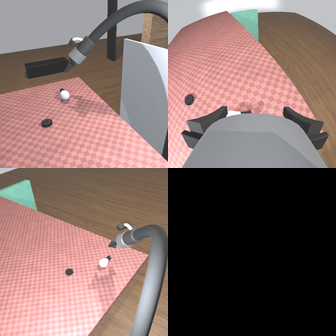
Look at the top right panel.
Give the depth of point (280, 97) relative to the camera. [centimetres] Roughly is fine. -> 27 centimetres from the camera.
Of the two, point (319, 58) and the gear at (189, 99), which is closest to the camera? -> It's the gear at (189, 99).
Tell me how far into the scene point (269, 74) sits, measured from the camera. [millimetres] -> Close to 324 millimetres.
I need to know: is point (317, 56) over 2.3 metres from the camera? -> No
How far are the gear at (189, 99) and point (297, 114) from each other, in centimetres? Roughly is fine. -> Roughly 33 centimetres in a straight line.
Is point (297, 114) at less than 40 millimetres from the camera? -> No
